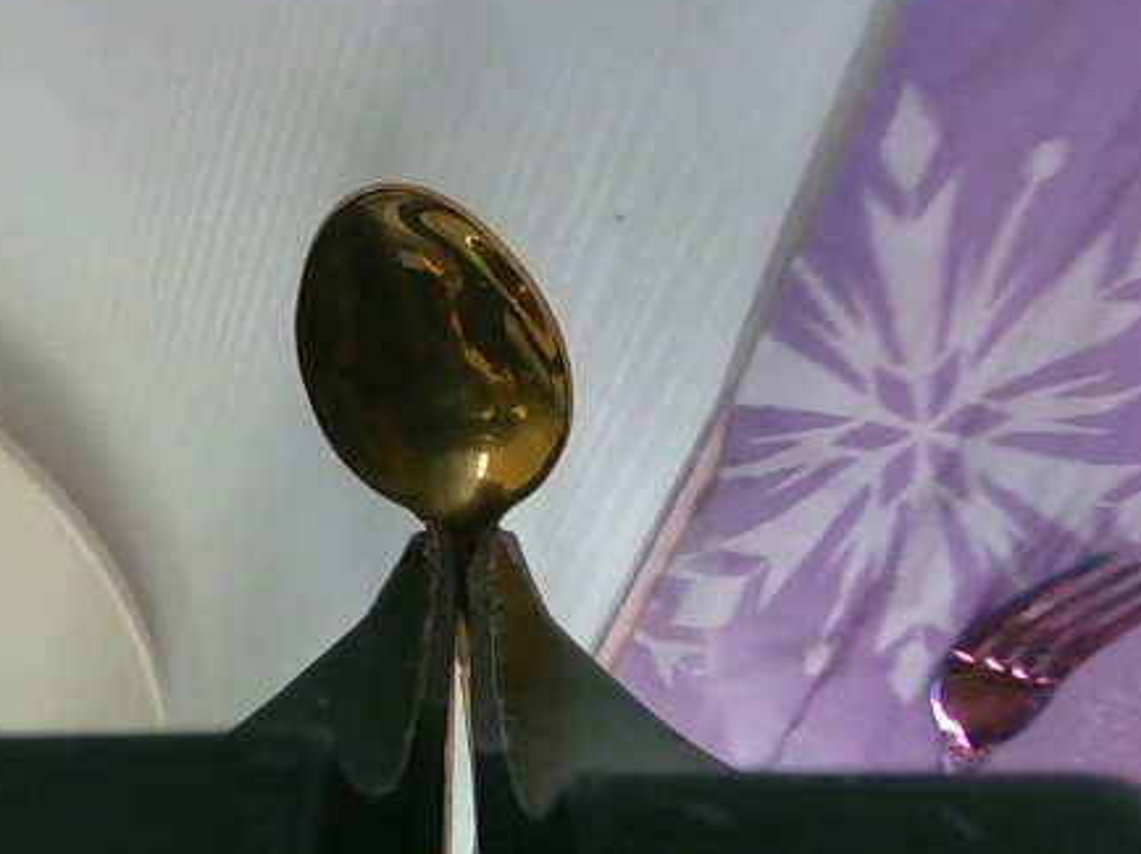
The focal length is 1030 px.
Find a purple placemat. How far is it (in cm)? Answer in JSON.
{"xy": [1076, 269], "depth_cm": 20.0}
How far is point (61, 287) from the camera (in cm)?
22.1
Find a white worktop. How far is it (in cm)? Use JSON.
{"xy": [132, 32], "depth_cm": 20.3}
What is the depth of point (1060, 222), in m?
0.198
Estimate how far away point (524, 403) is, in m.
0.130
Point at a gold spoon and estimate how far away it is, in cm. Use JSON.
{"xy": [437, 353], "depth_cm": 12.9}
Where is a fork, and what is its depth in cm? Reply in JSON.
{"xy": [1037, 647], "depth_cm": 22.7}
